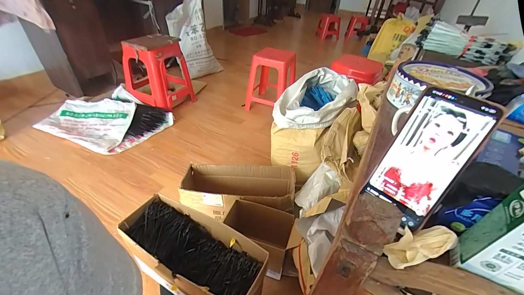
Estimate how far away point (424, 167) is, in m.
0.27
